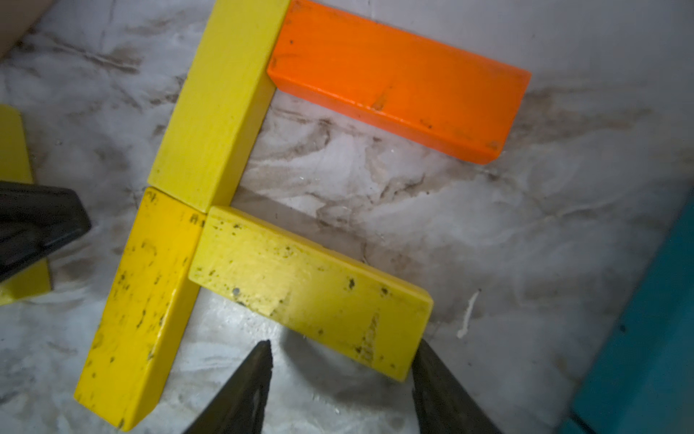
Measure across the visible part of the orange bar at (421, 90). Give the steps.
Physical size: about 8.9 cm
Edge pixels: (275, 42), (513, 121)
Size in pixels = sqrt((513 - 275)^2 + (121 - 42)^2) = 251 px
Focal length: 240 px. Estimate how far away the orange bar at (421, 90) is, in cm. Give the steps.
Distance = focal length * physical size / size in pixels = 240 * 8.9 / 251 = 8.5 cm
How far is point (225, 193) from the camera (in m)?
0.101
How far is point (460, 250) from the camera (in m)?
0.096
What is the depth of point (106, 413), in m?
0.100
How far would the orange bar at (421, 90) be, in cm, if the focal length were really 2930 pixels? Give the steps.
Distance = focal length * physical size / size in pixels = 2930 * 8.9 / 251 = 103.9 cm
